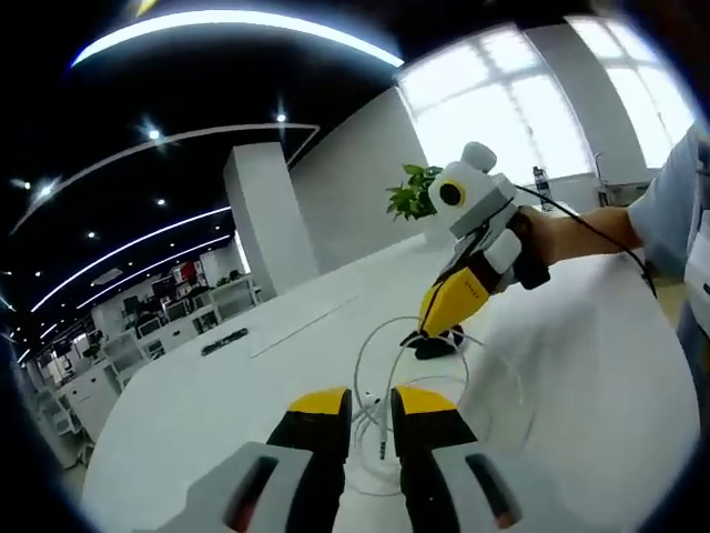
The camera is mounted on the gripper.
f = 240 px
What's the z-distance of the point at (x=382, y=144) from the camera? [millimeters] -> 2444mm
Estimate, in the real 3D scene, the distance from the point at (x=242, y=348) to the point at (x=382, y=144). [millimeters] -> 2601mm
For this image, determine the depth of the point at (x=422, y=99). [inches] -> 78in
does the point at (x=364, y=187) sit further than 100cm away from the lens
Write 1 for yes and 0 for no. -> 1
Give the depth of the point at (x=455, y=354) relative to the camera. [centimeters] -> 32cm
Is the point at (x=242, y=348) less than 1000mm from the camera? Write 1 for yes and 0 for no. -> 1
